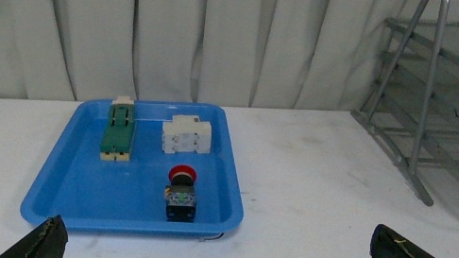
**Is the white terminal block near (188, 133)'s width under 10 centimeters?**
Yes

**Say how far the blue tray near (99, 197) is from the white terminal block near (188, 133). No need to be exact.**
Estimated: 17 centimeters.

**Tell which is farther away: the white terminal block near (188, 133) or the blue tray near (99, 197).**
The white terminal block lies farther out.

